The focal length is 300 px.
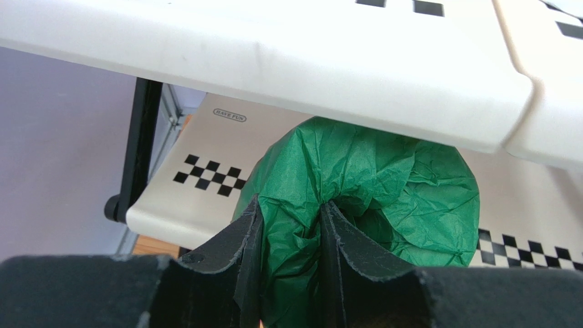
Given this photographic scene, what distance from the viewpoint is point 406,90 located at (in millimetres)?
94

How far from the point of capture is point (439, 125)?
98mm

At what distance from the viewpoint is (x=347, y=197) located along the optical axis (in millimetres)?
127

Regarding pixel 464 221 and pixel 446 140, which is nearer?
pixel 446 140

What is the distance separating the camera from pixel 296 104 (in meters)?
0.105

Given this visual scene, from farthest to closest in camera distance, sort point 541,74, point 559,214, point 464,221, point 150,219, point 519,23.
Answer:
point 559,214 > point 150,219 > point 464,221 > point 519,23 > point 541,74

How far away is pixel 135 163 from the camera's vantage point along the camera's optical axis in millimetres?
273

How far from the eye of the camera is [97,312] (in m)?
0.030

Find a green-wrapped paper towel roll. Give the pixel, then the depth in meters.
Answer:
(384, 184), 0.126 meters

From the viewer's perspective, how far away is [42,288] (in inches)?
1.23

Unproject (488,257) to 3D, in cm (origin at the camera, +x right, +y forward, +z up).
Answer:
(18.1, 27.3, -8.5)

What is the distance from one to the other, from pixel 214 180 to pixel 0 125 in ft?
0.730

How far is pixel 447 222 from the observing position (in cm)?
13.5

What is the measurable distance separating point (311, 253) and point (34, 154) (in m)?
0.376

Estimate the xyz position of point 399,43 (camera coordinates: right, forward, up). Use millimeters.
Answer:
(35, 99, 42)

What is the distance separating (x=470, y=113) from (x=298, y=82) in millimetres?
56

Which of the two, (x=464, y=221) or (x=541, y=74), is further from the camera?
(x=464, y=221)

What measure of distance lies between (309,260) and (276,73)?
0.226 feet
